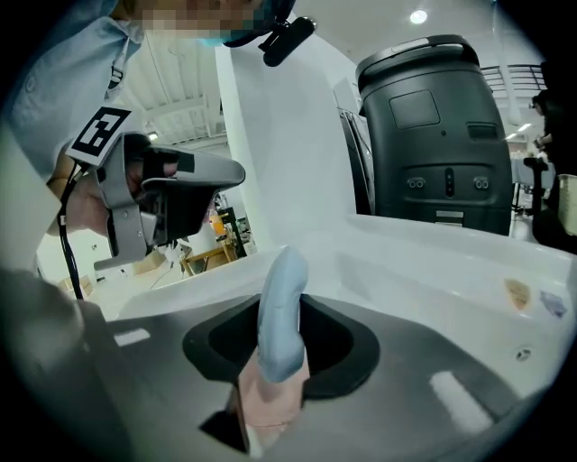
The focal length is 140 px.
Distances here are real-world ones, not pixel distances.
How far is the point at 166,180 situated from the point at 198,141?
158.20 inches

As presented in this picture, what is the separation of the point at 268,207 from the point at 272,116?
0.17 m

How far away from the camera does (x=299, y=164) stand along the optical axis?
0.795 feet

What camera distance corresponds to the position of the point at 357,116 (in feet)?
2.23

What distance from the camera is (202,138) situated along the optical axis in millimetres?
2770

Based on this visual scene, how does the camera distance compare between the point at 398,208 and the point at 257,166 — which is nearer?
the point at 257,166

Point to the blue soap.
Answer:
[279, 316]

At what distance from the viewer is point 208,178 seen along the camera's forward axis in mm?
119

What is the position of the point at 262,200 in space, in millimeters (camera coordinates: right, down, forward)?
(-42, -49, 230)

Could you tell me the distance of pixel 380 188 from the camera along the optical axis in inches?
18.58

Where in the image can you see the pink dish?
(268, 405)

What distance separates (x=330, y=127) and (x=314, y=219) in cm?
21.2

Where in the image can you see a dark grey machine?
(434, 135)

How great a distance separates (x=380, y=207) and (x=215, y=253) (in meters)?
0.81

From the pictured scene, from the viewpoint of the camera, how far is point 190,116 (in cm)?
194.2

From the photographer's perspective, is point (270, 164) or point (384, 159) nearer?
point (270, 164)

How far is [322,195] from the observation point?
277mm

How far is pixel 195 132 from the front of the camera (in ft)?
8.36

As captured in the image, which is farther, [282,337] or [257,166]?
[257,166]

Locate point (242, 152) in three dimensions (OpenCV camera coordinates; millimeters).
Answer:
(-85, -148, 235)
